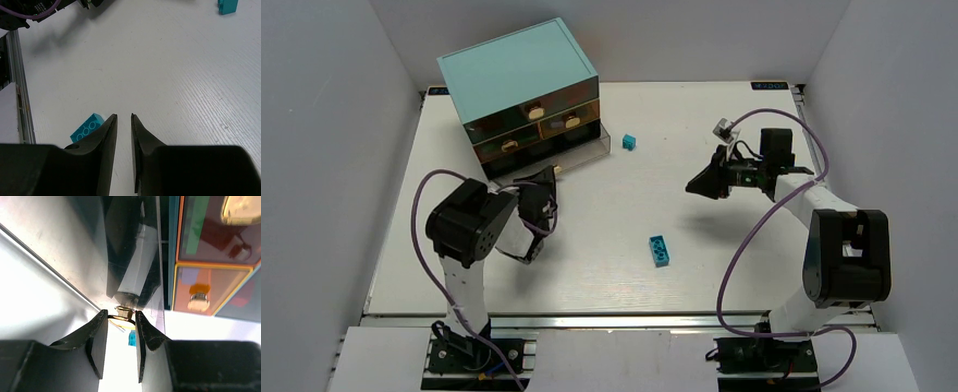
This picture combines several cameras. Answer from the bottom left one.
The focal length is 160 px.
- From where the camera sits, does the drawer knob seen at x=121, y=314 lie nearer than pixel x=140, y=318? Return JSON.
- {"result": false}
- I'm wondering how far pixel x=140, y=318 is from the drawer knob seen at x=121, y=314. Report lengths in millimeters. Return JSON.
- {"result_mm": 25}
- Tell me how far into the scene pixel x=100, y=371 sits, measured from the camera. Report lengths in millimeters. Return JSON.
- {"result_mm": 126}
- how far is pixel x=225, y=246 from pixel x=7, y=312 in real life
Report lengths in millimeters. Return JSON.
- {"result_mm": 164}
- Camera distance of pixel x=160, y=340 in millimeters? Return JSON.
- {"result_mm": 79}
